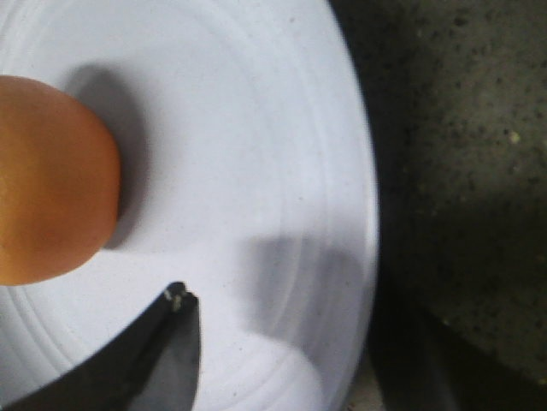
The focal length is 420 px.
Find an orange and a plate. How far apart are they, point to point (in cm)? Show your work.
Orange: pixel (60, 158), depth ≈ 13.5 cm
Plate: pixel (228, 102), depth ≈ 14.1 cm
Offset in the image plane ≈ 5.7 cm
Depth offset = 14.1 - 13.5 = 0.6 cm
Total distance = sqrt(offset in the image plane^2 + depth offset^2) = sqrt(5.7^2 + 0.6^2) = 5.7 cm
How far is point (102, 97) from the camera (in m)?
0.172
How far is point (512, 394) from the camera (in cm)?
6.3
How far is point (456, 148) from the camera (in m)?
0.117
